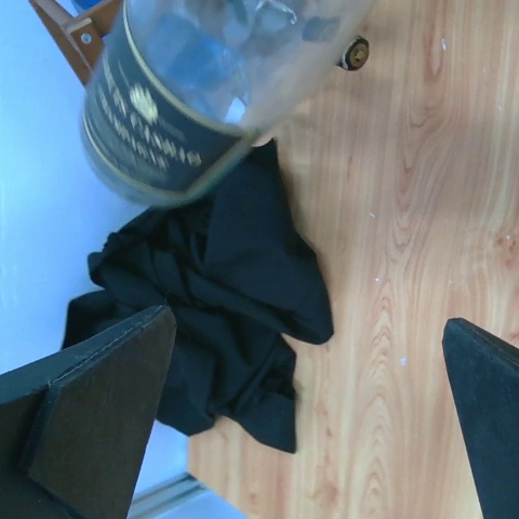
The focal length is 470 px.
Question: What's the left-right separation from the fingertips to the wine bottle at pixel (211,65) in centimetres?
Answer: Best guess: 4.0 cm to the left.

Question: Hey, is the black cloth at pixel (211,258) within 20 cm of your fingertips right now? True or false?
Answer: false

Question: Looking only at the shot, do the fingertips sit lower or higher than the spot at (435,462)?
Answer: The fingertips are higher in the shot.

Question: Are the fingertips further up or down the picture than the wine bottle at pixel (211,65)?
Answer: The fingertips are further down in the picture.

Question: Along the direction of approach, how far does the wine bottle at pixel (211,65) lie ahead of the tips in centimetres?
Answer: 9.5 cm in the pointing direction.

